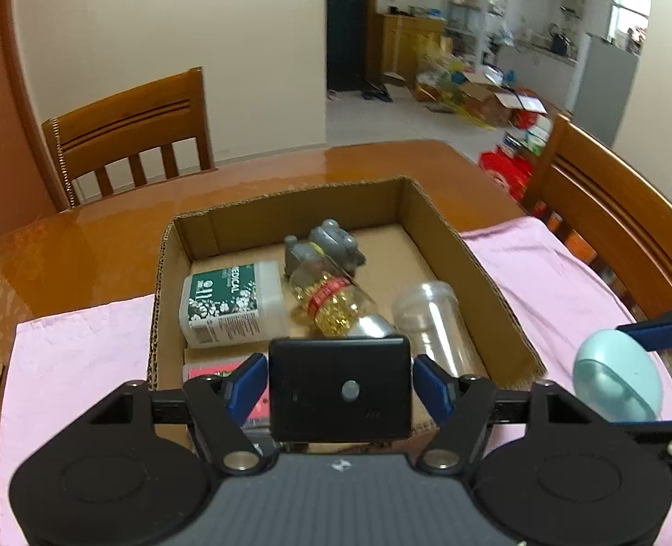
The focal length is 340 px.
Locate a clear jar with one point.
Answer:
[432, 320]

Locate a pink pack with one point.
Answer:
[260, 409]

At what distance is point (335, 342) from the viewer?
0.146 m

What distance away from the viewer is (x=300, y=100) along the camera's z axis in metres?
1.846

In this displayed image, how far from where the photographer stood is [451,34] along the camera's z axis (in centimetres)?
311.1

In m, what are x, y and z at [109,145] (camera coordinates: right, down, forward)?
(-0.496, -0.282, 0.583)

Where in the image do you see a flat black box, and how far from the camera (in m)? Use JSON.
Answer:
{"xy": [341, 407], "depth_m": 0.137}

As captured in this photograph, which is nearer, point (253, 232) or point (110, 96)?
point (253, 232)

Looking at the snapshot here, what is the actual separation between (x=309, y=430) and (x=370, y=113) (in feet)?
9.874

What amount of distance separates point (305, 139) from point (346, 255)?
1.944m

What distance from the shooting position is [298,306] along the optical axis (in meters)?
0.304

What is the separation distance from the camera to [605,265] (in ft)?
1.348

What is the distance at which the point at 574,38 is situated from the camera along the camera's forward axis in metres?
2.787

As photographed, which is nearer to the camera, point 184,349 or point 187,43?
point 184,349

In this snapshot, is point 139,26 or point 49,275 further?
point 139,26

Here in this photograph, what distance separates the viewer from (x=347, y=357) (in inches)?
5.66

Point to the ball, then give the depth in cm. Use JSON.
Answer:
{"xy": [618, 379], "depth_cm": 9.9}

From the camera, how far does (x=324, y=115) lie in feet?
6.506

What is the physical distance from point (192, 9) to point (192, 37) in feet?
0.542

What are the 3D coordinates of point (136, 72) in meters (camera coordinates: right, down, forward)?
(-1.088, -1.095, 1.374)

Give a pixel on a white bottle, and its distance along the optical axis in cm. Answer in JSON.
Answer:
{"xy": [231, 306], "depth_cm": 24.1}

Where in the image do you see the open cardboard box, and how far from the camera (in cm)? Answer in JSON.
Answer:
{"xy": [473, 265], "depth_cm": 26.0}

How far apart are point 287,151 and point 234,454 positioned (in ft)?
7.184
